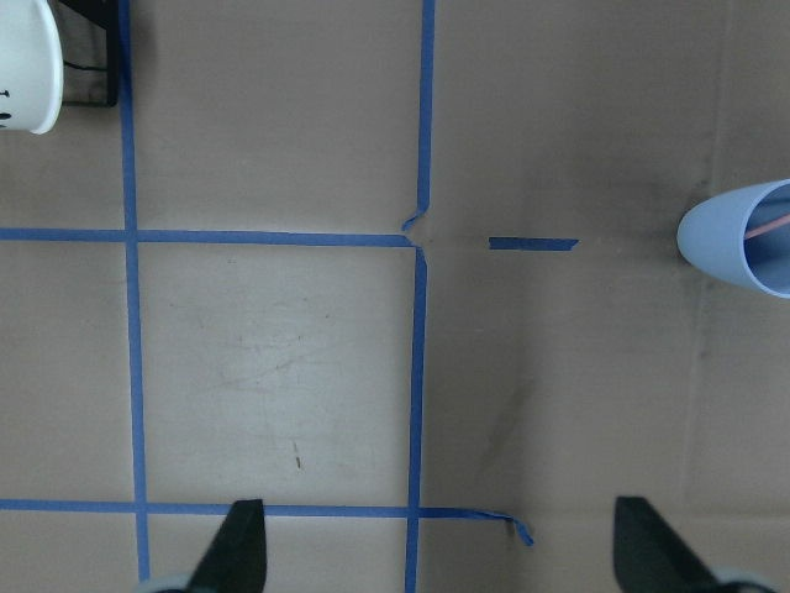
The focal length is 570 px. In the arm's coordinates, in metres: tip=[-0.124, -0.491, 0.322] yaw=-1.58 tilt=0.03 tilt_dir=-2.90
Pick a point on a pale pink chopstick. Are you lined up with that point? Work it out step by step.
Pale pink chopstick: pixel (760, 229)
Spot straight below the gripper: (410, 316)
Gap right in the image ≈ 0.258 m
Gap up in the image ≈ 0.070 m
Image right, in the arm's axes = (cos(yaw), sin(yaw)) = (cos(-1.58), sin(-1.58)) = (-0.009, -1.000)
Image up, in the arm's axes = (-sin(yaw), cos(yaw)) = (1.000, -0.009)
Move = gap right * image right + gap up * image up = 0.258 * (-0.009, -1.000) + 0.070 * (1.000, -0.009) = (0.068, -0.259) m
New position = tip + move = (-0.124, -0.491) + (0.068, -0.259) = (-0.056, -0.750) m
Distance to move = sqrt(0.068^2 + (-0.259)^2) = 0.268 m
Lined up (within 0.02 m)? 0.268 >= 0.02, so no
